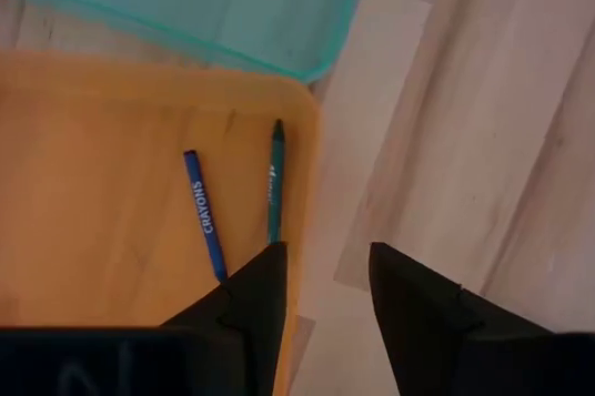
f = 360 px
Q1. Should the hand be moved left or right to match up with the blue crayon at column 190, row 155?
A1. left

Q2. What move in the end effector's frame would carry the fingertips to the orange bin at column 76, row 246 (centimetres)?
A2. left: 15.0 centimetres, down: 4.7 centimetres, forward: 10.0 centimetres

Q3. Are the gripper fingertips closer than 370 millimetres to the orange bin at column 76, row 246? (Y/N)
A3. Y

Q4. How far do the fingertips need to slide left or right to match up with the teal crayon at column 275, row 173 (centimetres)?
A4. left: 2.6 centimetres

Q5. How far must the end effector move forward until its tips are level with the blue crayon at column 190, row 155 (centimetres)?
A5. 11.0 centimetres

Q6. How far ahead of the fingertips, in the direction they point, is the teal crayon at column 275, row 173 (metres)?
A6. 0.109 metres

